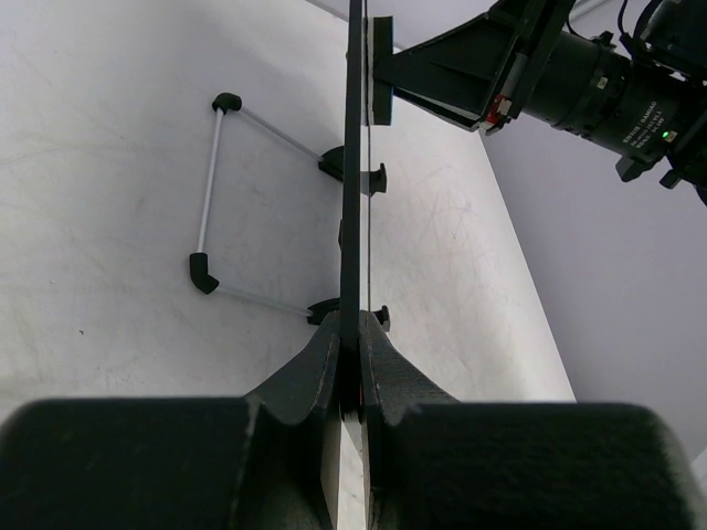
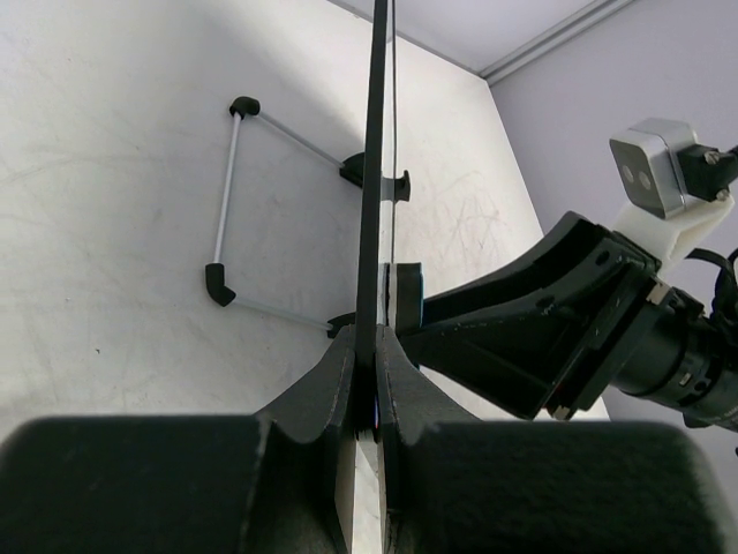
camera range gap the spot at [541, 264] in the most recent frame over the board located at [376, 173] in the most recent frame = 11cm
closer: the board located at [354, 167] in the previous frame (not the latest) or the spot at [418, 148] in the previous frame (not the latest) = The board located at [354, 167] in the previous frame (not the latest)
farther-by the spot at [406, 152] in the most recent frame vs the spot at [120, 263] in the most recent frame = 28cm
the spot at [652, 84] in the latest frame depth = 72cm
